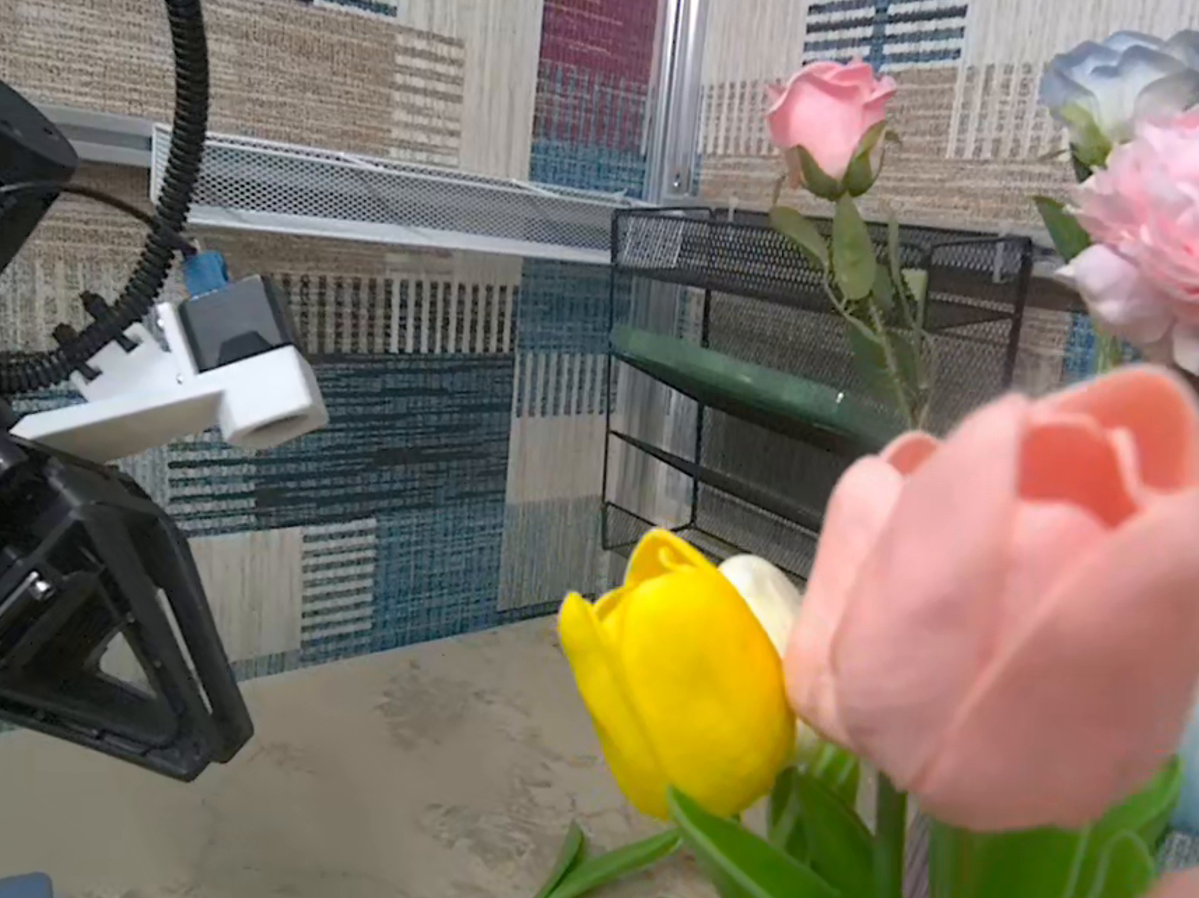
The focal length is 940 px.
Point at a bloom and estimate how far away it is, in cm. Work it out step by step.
Pixel: (1023, 569)
Edge pixels: (950, 819), (1077, 387)
Span in pixels = sqrt((1077 - 950)^2 + (819 - 387)^2) = 450 px
Real span ≈ 4.0 cm
Depth = focal length * real span / span in pixels = 940 * 4.0 / 450 = 8.4 cm
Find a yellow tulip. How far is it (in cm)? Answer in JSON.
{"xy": [677, 663], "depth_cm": 15.1}
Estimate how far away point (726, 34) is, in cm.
89.9
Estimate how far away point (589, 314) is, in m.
0.964
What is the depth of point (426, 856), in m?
0.594
